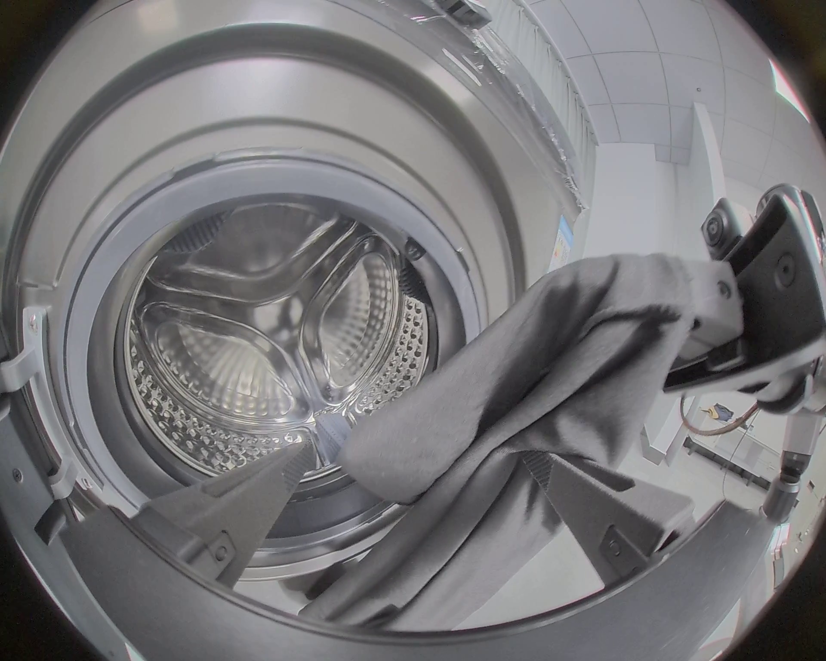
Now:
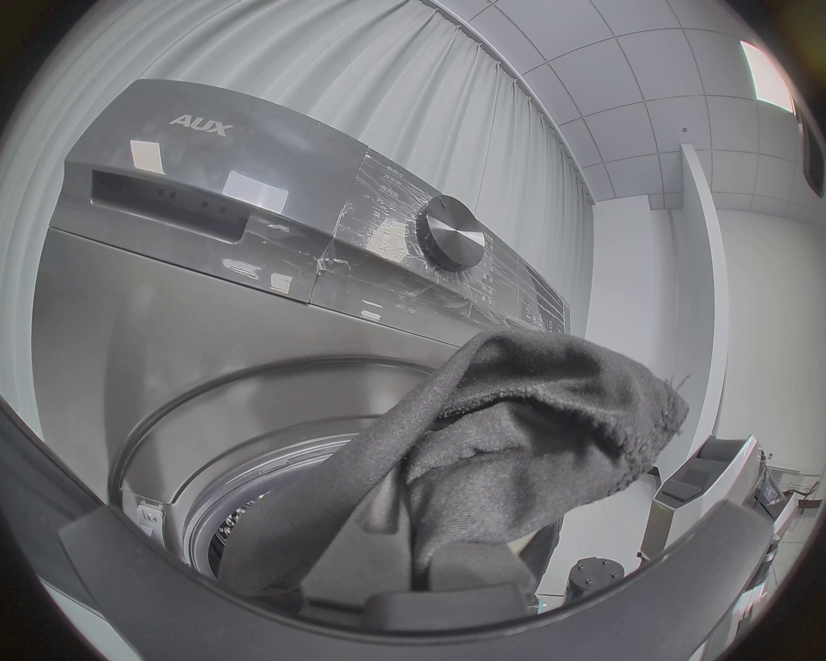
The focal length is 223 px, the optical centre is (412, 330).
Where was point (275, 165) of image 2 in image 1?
out of view
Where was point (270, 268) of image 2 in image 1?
out of view
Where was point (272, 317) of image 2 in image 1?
out of view
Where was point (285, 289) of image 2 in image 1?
out of view
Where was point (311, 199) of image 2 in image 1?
out of view
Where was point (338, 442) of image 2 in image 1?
[303, 146]
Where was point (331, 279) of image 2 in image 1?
out of view
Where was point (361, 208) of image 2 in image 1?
out of view
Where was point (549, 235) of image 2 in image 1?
hidden
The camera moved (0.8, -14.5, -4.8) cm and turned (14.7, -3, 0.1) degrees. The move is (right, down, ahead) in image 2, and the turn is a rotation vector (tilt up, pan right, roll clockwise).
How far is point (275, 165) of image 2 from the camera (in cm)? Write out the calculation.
Same point in image 1: out of view, so can't triangulate
Depth ≈ 9.4 cm
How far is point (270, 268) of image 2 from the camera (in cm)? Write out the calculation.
Same point in image 1: out of view, so can't triangulate
Depth ≈ 10.6 cm
